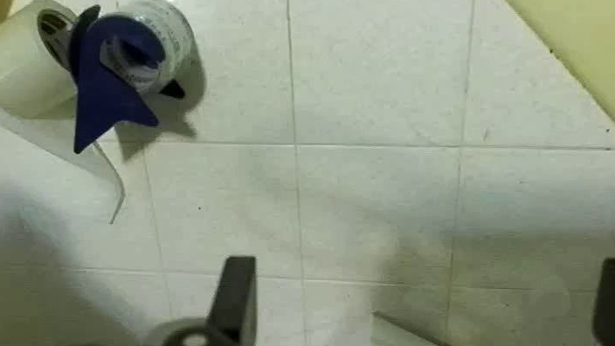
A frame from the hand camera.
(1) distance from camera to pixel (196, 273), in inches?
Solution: 19
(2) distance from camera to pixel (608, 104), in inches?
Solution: 15
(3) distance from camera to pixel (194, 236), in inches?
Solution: 19
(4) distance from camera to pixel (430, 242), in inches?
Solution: 18
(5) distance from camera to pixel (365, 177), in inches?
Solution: 17
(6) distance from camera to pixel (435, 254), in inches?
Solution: 18
